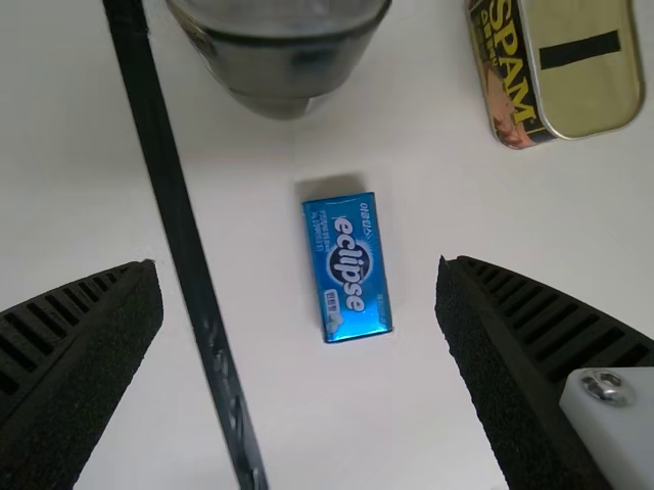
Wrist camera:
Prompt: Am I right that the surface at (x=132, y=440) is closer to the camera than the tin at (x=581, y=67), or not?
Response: No.

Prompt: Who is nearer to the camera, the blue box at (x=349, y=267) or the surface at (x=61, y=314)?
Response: The surface at (x=61, y=314).

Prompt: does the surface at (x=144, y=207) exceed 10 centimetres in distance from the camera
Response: Yes.

